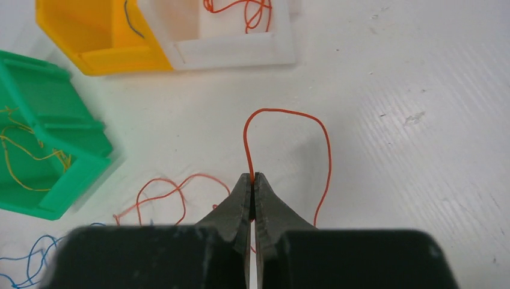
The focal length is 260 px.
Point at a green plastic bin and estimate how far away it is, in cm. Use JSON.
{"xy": [38, 91], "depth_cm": 28.2}
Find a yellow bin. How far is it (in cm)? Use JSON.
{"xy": [98, 29], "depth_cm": 29.8}
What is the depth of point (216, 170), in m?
0.278
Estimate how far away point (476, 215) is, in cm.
20.2
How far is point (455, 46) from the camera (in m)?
0.202
